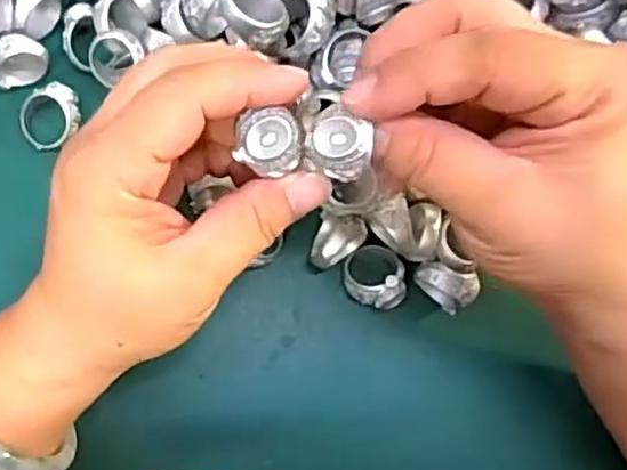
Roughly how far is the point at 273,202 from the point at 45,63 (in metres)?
0.151

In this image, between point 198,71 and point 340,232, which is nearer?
point 198,71

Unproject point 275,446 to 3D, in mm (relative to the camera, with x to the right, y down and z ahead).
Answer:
(-17, 94, 317)

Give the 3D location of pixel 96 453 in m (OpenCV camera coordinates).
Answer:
(-0.091, 0.093, 0.290)

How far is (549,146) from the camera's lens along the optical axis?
9.21 inches

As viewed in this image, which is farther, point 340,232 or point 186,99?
point 340,232

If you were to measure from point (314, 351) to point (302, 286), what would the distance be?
0.030 meters

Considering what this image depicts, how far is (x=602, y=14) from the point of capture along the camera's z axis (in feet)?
1.023

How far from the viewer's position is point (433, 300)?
338 mm

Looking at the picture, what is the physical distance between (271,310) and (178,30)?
128 millimetres

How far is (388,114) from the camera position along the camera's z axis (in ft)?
0.737

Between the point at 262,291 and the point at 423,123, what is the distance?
12.1 centimetres

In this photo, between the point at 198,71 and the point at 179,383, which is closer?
the point at 198,71

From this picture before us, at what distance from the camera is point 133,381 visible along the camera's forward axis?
30.3 cm

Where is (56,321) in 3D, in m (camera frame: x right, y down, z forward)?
(-0.084, 0.028, 0.227)

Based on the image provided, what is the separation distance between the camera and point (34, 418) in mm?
232

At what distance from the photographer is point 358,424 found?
32.7 centimetres

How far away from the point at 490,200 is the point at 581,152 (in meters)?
0.026

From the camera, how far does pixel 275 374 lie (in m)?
0.323

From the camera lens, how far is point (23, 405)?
9.00 inches

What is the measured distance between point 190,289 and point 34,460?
0.086 meters
